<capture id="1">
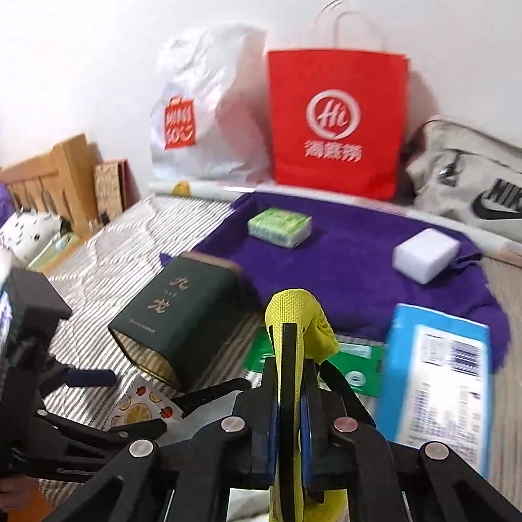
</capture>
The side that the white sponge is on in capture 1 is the right.
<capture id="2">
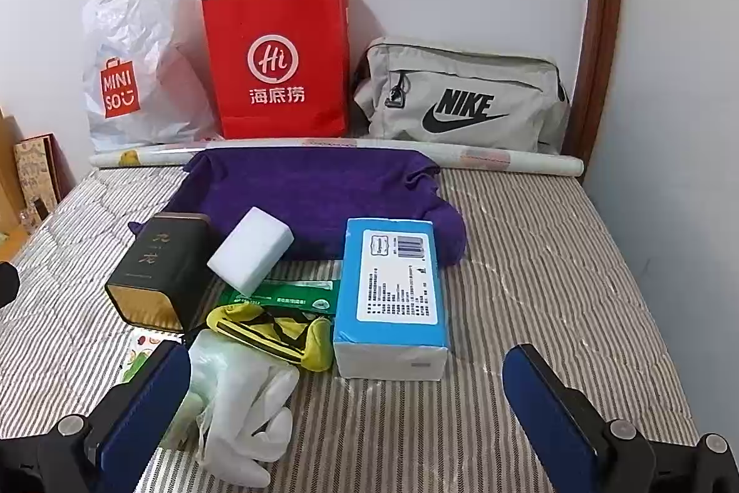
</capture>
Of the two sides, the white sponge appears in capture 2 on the left.
